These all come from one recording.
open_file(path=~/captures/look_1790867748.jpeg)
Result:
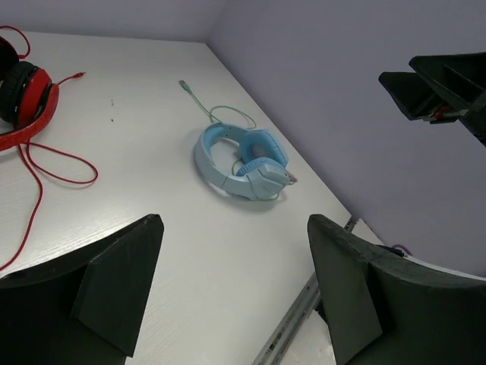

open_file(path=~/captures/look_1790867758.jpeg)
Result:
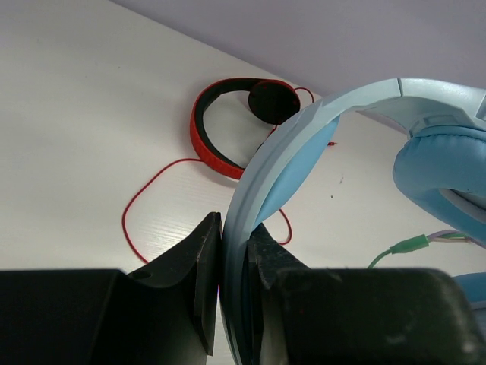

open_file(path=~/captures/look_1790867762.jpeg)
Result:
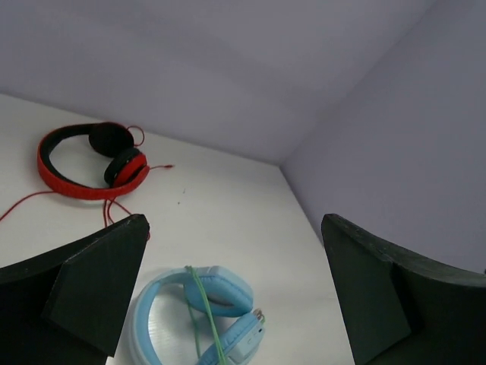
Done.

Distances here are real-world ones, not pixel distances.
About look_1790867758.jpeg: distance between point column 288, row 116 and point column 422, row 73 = 29.3 cm.
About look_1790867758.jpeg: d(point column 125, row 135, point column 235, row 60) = 26.2 cm.
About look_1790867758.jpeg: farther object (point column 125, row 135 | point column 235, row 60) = Point column 235, row 60.
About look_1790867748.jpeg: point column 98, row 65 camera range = 59.7 cm.
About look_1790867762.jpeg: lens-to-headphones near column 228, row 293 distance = 47.3 cm.
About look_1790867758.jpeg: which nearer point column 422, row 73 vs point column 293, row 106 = Point column 293, row 106.
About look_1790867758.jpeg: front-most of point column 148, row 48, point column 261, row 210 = Point column 261, row 210.
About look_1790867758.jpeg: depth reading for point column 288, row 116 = 48.3 cm.
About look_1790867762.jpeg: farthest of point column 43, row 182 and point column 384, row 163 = Point column 384, row 163.
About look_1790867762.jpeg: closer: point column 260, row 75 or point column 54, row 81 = Point column 54, row 81.
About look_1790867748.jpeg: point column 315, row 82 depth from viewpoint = 80.9 cm.
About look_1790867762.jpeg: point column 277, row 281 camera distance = 69.1 cm.
